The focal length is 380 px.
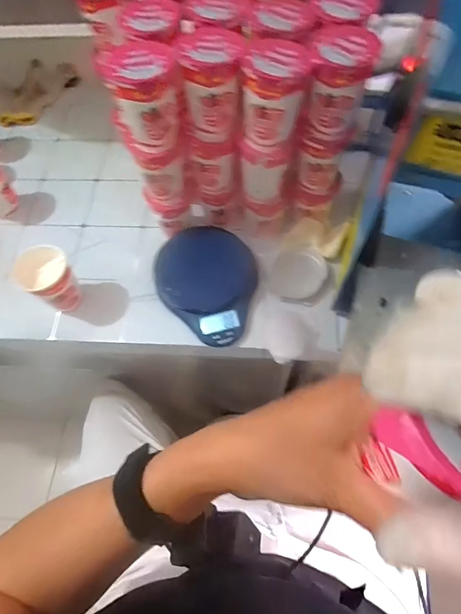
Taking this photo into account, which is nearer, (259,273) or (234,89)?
(234,89)

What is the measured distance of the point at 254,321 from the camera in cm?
52.1

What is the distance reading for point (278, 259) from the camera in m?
0.55

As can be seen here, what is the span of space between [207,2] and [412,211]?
37.9 cm

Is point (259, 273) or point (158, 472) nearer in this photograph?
point (158, 472)

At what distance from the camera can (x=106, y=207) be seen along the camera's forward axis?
64.3 cm

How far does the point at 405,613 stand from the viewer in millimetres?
462

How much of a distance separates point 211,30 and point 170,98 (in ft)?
0.26

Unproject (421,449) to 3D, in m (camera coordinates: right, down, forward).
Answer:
(0.077, 0.057, 0.152)

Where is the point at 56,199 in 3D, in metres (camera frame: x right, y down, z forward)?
(-0.295, -0.183, 0.645)

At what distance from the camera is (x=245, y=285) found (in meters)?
0.54

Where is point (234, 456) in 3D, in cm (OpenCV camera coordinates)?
(0.2, 8.6, 21.9)

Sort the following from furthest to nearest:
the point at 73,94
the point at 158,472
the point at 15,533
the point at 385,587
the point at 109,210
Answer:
the point at 73,94, the point at 109,210, the point at 385,587, the point at 15,533, the point at 158,472

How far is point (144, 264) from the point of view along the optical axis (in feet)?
1.89

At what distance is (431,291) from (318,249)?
1.203 feet

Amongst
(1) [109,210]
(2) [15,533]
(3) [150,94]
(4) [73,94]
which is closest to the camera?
(2) [15,533]

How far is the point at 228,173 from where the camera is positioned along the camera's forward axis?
0.52m

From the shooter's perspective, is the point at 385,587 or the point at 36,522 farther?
the point at 385,587

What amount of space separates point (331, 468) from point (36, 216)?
2.000ft

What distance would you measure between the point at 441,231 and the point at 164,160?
15.99 inches

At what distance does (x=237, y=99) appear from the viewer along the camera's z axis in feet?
1.35

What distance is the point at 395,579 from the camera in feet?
1.61

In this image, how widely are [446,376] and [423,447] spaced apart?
0.103 feet
